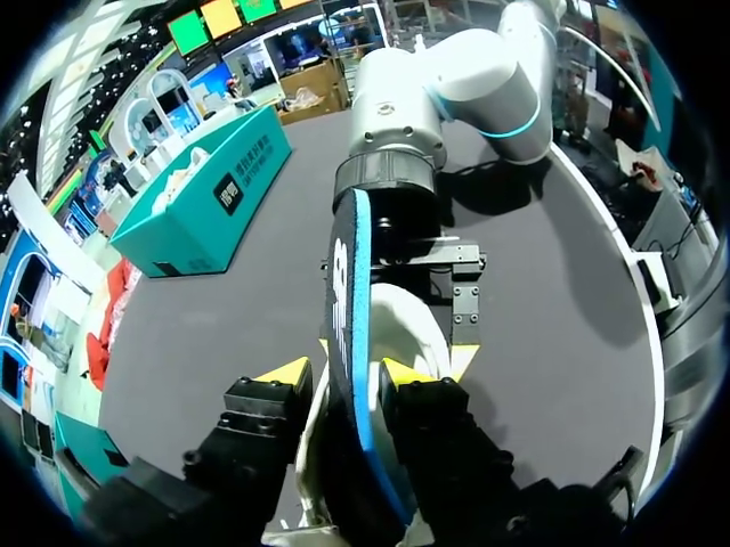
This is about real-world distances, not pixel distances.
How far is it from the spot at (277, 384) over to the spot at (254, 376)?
17.9 centimeters.
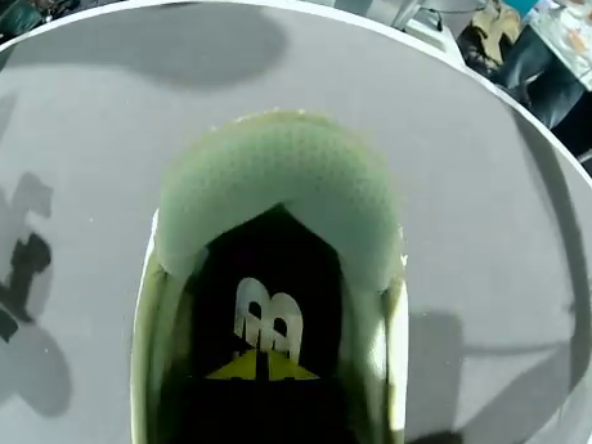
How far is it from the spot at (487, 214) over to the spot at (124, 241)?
27.5 centimeters.
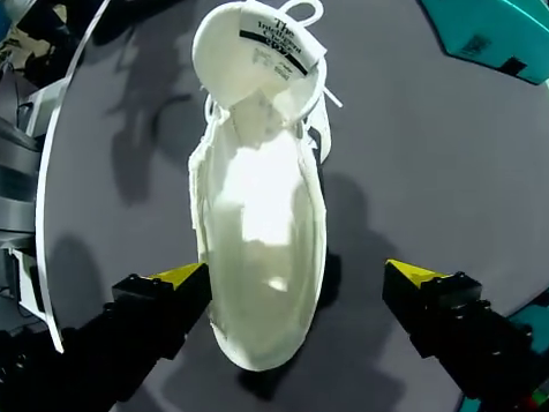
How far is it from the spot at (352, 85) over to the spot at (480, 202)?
21.5 centimeters.
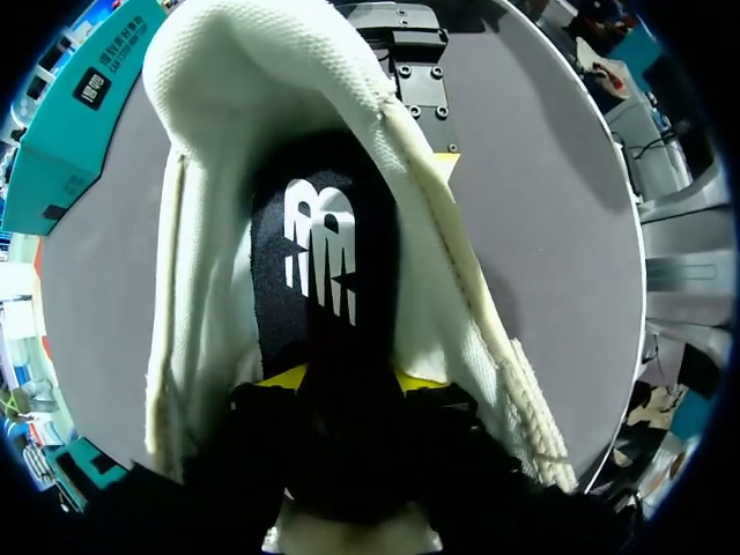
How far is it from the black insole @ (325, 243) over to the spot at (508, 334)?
12.8 centimeters.
